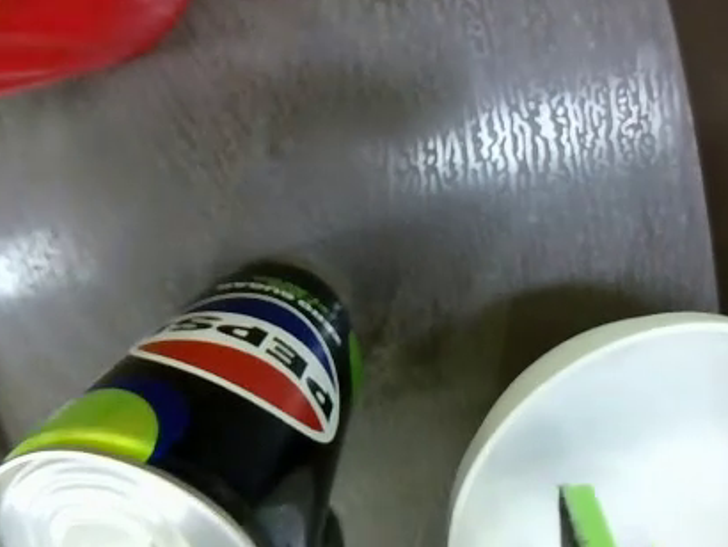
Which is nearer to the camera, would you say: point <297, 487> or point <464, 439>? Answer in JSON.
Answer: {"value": "point <297, 487>"}
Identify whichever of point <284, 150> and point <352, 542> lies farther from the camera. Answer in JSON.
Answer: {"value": "point <352, 542>"}
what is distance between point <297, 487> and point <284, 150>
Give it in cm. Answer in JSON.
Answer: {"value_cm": 10.5}
